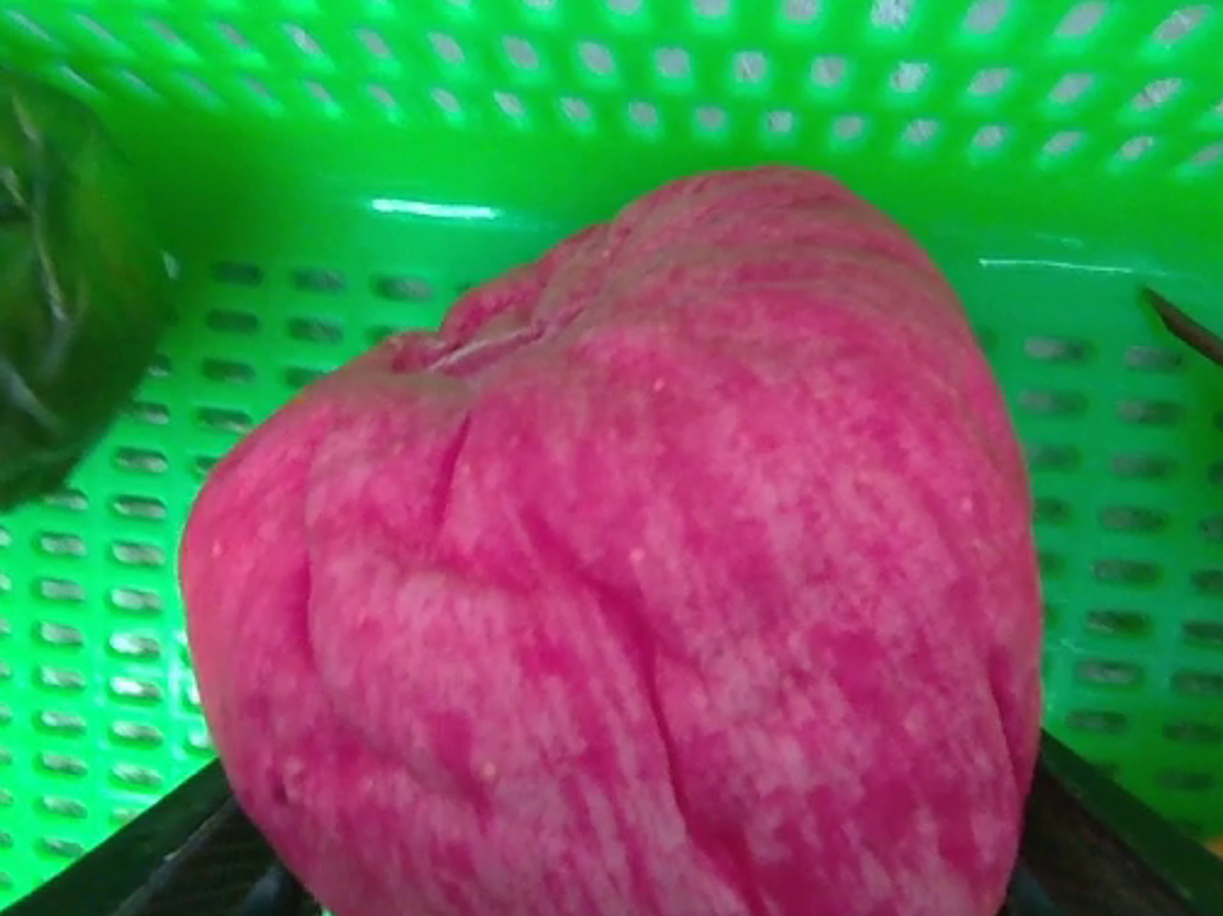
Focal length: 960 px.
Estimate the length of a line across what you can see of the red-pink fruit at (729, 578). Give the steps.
Actual size ≈ 6.9 cm
Opposite edges: (181, 578), (1036, 578)
Apparent size = 1036 − 181 = 855 px
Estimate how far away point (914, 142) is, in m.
0.098
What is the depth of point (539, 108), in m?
0.098
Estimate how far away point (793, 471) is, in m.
0.069
